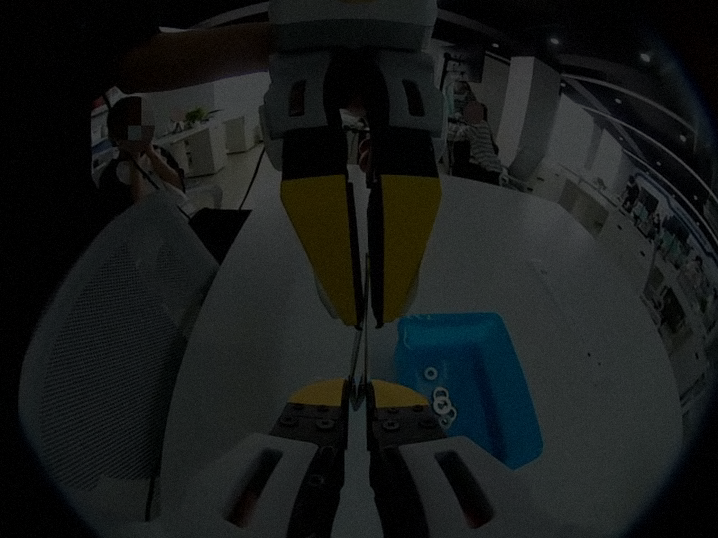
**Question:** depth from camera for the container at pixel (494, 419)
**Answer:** ~18.6 cm

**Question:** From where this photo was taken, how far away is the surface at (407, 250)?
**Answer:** ~7.2 cm

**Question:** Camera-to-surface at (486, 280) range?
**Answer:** ~35.1 cm

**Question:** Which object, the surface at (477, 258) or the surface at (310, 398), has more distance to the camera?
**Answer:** the surface at (477, 258)

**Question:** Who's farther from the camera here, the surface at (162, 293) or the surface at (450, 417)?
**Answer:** the surface at (162, 293)

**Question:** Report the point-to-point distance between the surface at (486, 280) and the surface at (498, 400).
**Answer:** ~20.7 cm

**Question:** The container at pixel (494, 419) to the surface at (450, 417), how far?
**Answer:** ~5.3 cm

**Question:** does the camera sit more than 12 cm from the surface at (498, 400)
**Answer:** yes

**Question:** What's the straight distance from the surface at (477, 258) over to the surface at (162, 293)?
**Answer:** ~50.1 cm

